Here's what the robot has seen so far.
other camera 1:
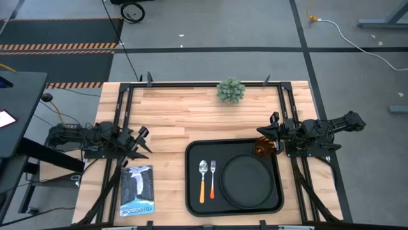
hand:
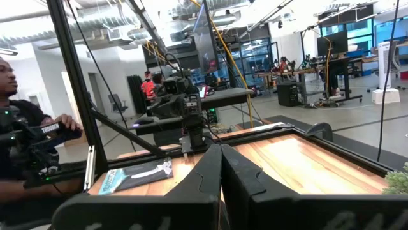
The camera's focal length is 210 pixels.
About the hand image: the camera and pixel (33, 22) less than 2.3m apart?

No.

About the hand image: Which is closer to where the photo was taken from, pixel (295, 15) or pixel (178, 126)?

Pixel (178, 126).

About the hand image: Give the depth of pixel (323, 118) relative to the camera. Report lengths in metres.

3.56m.

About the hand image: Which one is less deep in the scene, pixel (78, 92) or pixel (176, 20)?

Pixel (78, 92).

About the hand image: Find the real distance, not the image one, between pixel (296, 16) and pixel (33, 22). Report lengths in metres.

5.65m.

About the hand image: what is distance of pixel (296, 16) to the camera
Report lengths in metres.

5.00m.

